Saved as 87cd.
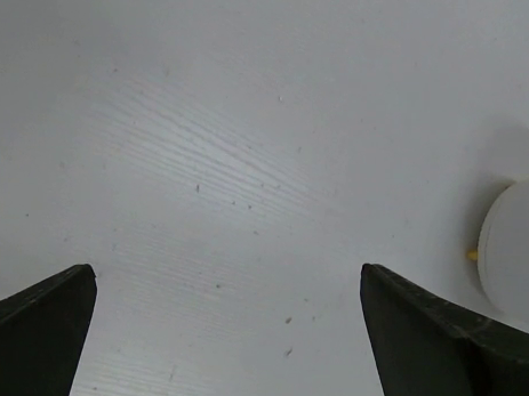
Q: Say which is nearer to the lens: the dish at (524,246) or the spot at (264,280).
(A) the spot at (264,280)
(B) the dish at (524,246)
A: (A)
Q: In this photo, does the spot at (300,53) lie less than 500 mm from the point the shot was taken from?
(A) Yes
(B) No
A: (A)
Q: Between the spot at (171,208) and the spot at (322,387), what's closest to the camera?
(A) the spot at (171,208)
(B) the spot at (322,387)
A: (A)
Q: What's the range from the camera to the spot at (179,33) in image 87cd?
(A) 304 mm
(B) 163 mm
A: (A)
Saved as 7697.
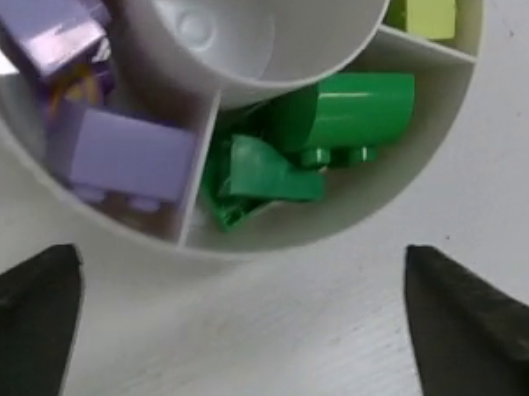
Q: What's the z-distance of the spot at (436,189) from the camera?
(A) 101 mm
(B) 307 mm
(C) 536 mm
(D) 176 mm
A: (B)
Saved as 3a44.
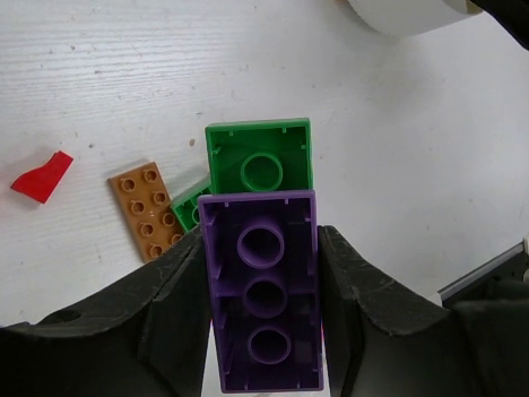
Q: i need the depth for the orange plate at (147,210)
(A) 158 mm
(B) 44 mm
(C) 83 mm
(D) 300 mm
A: (D)
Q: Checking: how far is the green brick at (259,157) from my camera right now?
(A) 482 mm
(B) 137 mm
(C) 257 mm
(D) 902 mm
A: (B)
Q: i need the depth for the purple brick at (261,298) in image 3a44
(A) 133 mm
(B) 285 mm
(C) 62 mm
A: (A)
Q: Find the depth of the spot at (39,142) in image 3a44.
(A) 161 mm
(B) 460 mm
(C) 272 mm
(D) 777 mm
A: (C)
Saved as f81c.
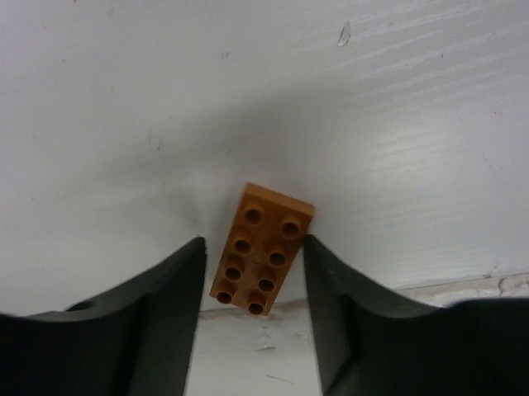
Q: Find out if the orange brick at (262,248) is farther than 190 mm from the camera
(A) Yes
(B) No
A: (B)
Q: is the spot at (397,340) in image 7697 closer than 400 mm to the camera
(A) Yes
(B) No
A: (A)
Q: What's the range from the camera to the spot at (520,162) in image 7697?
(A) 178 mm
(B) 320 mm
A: (B)
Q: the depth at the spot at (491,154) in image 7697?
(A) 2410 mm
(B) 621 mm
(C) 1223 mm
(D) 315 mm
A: (D)
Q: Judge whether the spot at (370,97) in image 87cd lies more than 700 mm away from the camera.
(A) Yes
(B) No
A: (B)
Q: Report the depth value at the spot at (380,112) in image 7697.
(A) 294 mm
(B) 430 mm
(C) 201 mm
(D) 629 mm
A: (C)
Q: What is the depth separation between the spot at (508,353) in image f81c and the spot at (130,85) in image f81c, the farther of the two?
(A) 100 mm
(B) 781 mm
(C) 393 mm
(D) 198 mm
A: (A)
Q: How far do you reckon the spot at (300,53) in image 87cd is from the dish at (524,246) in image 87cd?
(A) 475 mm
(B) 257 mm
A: (B)
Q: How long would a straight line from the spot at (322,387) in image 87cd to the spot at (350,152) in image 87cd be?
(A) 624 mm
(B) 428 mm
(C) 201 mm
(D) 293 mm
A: (C)
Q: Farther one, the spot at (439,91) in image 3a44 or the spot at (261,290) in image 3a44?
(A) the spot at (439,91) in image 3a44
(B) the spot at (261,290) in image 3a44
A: (A)
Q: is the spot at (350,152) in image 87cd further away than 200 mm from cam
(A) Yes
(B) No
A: (A)
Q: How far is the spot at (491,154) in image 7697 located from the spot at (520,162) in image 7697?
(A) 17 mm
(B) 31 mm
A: (A)
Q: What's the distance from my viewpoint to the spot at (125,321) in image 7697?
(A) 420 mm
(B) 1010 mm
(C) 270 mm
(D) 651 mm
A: (C)
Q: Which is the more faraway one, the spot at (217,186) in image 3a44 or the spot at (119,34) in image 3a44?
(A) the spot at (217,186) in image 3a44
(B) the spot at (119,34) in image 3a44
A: (B)
